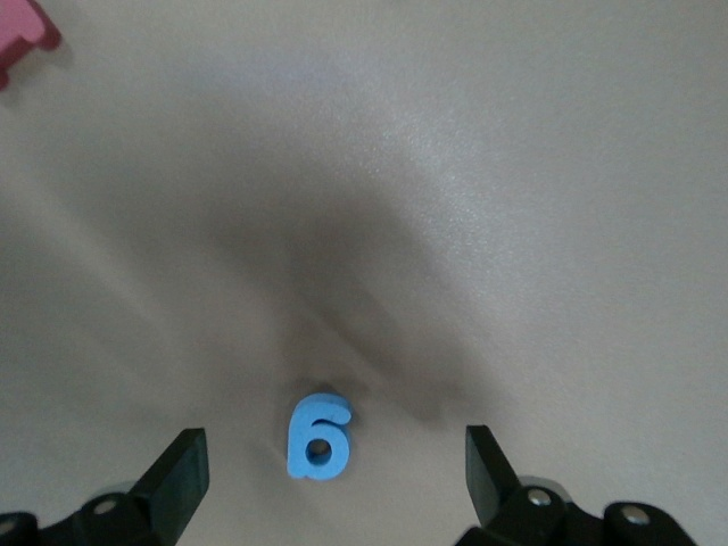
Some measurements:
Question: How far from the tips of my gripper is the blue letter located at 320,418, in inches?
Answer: 0.4 inches

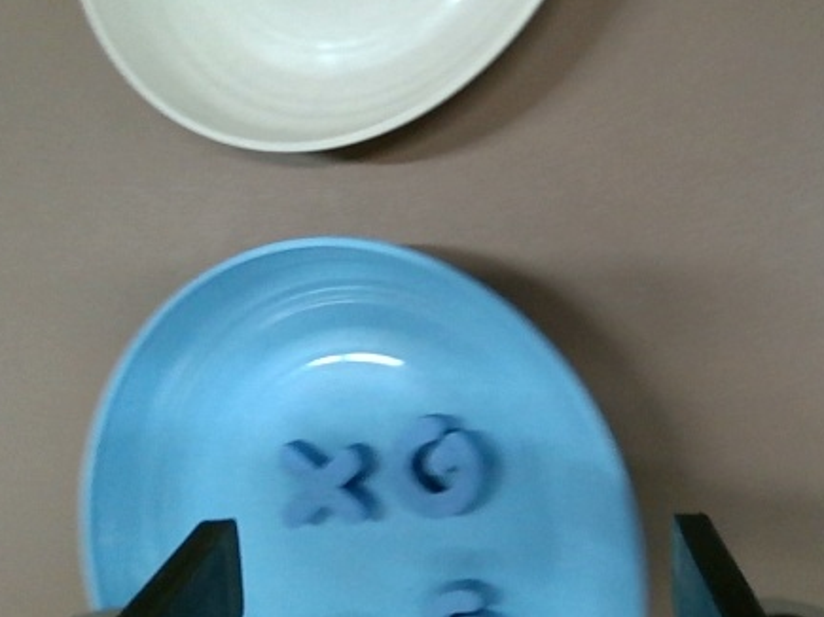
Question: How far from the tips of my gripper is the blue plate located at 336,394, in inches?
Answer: 3.9 inches

